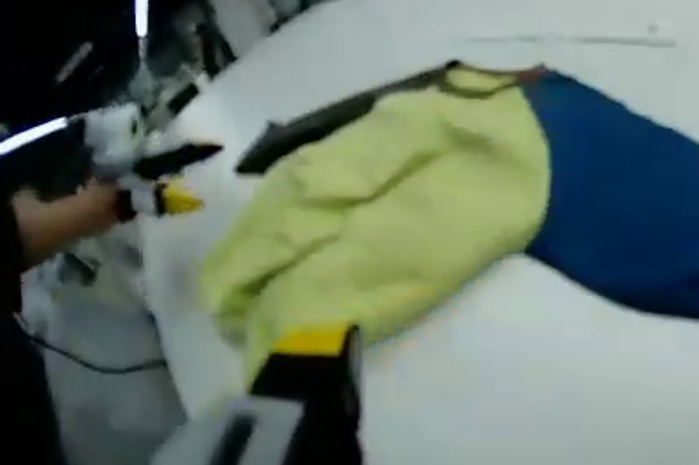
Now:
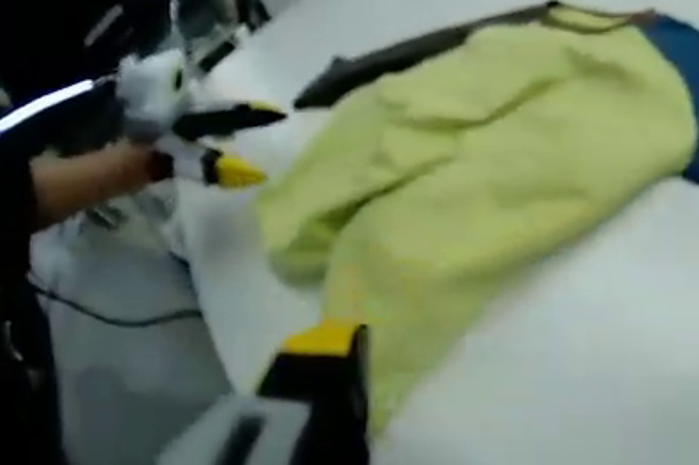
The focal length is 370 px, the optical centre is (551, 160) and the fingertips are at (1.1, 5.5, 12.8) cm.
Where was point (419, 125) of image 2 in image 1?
[317, 204]
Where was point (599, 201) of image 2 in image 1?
[439, 282]
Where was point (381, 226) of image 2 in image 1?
[278, 302]
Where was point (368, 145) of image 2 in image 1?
[276, 223]
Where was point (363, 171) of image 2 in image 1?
[270, 248]
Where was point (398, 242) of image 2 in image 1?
[287, 314]
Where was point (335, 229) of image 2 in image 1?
[251, 299]
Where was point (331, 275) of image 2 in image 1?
[249, 339]
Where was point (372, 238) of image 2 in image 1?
[273, 312]
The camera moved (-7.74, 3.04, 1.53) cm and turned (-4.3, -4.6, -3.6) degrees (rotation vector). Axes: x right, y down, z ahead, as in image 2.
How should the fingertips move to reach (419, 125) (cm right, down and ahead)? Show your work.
Match in image 1: (317, 204)
Lens distortion: too large to triangulate
Depth by eye ≈ 27.0 cm
Right of the camera ≈ -10.1 cm
Down from the camera ≈ -2.6 cm
Offset = (right, down, depth) − fingertips = (-10.1, -2.6, 27.0) − (1.1, 5.5, 12.8) = (-11.2, -8.1, 14.2) cm
Between the fingers? no
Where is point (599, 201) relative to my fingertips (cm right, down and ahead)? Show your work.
Match in image 1: (439, 282)
Lens distortion: small
Corrected for the turn = (439, 282) rotated by (4.3, 4.6, 3.6) degrees = (466, 244)
Disparity in x = 466 − 599 = -133 px
Pixels from centre = 466 − 551 = -85 px
Depth = (focal length × move right − pixels from centre × move ahead) / disparity = (370 × (-7.74) − (-85) × 1.53) / (-133) = (-2863.8 − (-130.05)) / (-133) = -2733.75 / (-133) = 20.6 cm
Right of the camera = (x − centre x) × depth / focal length = (599 − 551) × 20.6 / 370 = 2.7 cm
Down from the camera = (y − centre y) × depth / focal length = (201 − 160) × 20.6 / 370 = 2.3 cm
Offset = (right, down, depth) − fingertips = (2.7, 2.3, 20.6) − (1.1, 5.5, 12.8) = (1.6, -3.2, 7.8) cm
Between the fingers? no
